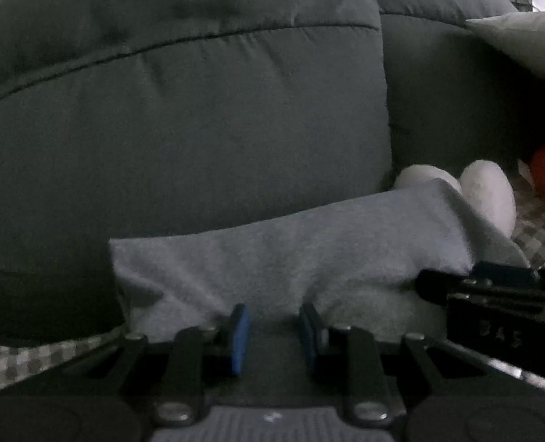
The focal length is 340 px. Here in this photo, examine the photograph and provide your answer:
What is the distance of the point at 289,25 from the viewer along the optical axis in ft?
1.211

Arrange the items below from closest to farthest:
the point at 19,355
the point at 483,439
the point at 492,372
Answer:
the point at 483,439
the point at 492,372
the point at 19,355

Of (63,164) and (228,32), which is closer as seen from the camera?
(63,164)

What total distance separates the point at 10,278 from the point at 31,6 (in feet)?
1.159

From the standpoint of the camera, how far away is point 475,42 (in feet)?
1.542

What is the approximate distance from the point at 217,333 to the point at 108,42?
0.370 metres

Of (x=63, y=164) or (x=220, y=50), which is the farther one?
(x=220, y=50)

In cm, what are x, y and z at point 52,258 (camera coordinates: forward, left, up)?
(31.0, 24.2, -3.9)

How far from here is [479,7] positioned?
1.567 ft

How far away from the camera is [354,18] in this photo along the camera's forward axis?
39.7cm

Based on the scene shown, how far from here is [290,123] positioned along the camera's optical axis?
37.3 cm

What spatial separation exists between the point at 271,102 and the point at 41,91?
27.7 centimetres

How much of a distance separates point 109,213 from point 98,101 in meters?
0.126

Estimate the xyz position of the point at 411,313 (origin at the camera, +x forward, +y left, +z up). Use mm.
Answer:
(173, -79, -52)

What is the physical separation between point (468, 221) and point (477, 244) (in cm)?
2.1

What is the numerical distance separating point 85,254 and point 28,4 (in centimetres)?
35.1

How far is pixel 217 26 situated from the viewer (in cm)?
34.5

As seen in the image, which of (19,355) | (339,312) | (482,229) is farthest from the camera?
(19,355)

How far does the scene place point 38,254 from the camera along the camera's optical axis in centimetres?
30.6

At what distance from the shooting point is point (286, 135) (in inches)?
14.64

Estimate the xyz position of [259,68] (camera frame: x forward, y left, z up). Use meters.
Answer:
(0.360, 0.014, 0.177)

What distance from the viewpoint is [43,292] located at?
311 mm

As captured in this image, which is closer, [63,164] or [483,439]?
[483,439]
